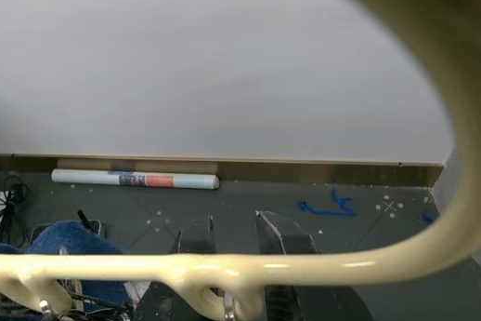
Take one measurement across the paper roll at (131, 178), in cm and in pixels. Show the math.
True span ≈ 61.0 cm
Edge pixels: (51, 176), (219, 182)
Span in the image = √((219 − 51)² + (182 − 176)²) = 168 px
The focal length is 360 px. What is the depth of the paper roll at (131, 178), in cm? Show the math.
Depth = focal length × true span / span in the image = 360 × 61.0 / 168 = 130.7 cm
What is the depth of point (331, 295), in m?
0.067
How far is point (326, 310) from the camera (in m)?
0.064
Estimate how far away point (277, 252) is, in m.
0.081
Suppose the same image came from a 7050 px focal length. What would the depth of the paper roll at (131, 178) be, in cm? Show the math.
Depth = focal length × true span / span in the image = 7050 × 61.0 / 168 = 2559.8 cm
